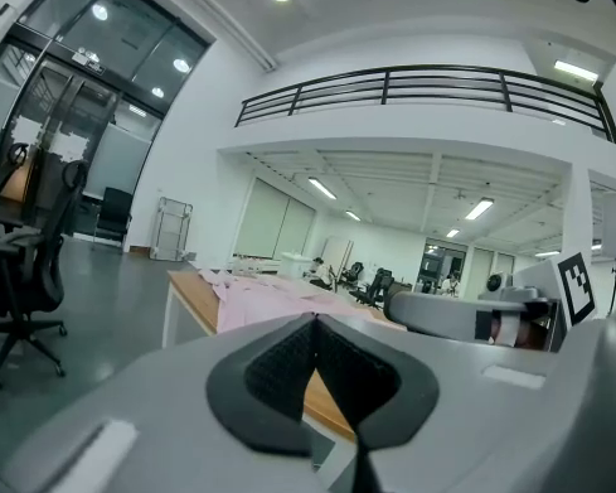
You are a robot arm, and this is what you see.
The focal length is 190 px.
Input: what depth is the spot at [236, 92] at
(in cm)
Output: 318.9
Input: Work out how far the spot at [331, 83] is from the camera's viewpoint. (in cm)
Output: 233.1
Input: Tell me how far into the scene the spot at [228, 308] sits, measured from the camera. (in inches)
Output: 26.5
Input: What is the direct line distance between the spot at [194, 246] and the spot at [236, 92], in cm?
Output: 344.7
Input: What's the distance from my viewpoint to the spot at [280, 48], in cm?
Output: 277.0
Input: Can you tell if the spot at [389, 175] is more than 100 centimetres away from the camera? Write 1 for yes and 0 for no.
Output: 1
